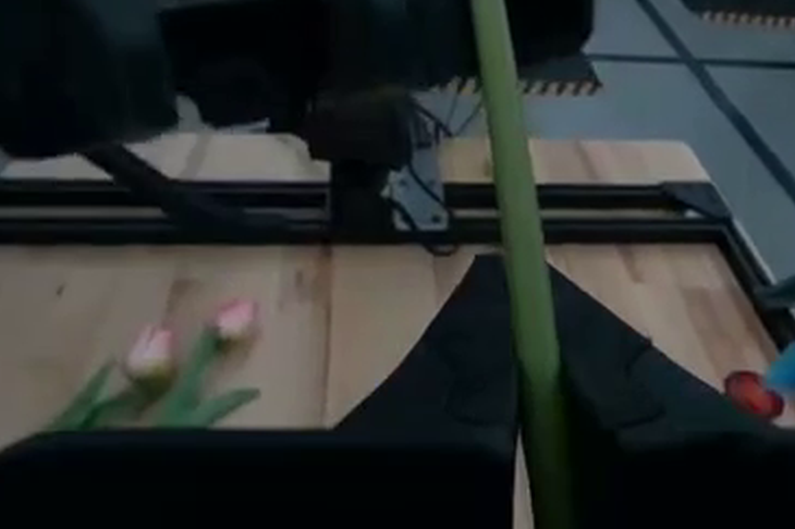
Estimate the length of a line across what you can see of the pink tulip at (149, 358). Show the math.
True span ≈ 4.8 cm
Endpoints: (149, 327), (149, 390)
Apparent span = 390 - 327 = 63 px
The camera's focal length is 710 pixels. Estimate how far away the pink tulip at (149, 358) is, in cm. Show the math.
Distance = focal length · true span / apparent span = 710 · 4.8 / 63 = 54.1 cm
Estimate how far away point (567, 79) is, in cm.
261.2
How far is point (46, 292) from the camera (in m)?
0.586
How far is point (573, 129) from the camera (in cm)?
235.2
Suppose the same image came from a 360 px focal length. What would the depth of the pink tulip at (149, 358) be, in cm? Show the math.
Distance = focal length · true span / apparent span = 360 · 4.8 / 63 = 27.4 cm
